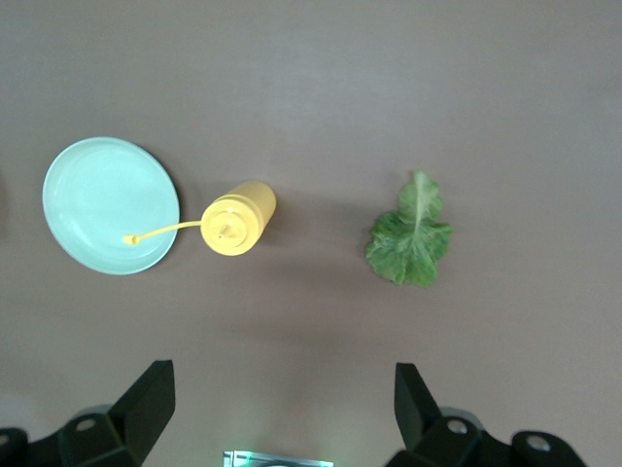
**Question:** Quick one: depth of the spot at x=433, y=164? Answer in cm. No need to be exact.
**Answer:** It's roughly 53 cm from the lens.

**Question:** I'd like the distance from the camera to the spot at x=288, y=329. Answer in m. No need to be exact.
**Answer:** I'd estimate 0.60 m.

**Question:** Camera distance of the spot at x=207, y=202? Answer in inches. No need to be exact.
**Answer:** Its depth is about 22 in.

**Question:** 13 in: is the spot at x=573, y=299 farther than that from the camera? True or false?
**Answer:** True.

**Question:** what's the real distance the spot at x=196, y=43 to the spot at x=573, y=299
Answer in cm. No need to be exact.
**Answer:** Looks like 66 cm.

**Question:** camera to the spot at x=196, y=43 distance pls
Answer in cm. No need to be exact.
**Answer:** 50 cm, roughly.

